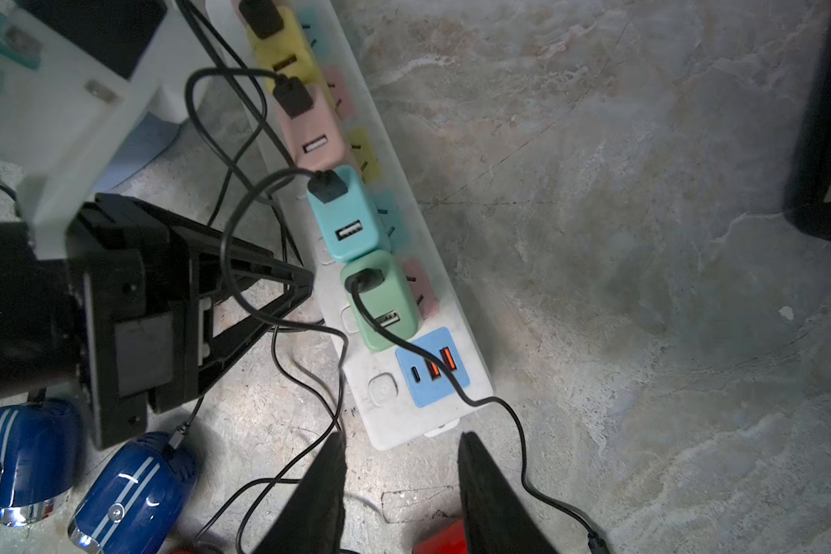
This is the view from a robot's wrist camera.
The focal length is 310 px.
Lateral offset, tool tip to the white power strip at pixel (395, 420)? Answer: 0.1 centimetres to the left
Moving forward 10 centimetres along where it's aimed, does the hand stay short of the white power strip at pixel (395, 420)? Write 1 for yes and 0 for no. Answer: 0
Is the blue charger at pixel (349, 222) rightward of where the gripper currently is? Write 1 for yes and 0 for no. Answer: 0
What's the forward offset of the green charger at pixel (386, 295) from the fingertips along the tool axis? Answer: about 5.9 centimetres
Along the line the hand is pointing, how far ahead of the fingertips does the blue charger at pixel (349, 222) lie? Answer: about 7.6 centimetres
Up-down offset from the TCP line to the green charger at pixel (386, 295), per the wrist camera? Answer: 1.7 centimetres up
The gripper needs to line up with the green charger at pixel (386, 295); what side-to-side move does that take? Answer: 0.5 centimetres to the left
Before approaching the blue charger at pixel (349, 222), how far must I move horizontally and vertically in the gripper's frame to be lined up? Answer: 2.2 centimetres to the left / 4.4 centimetres up
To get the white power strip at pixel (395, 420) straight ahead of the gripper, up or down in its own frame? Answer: down
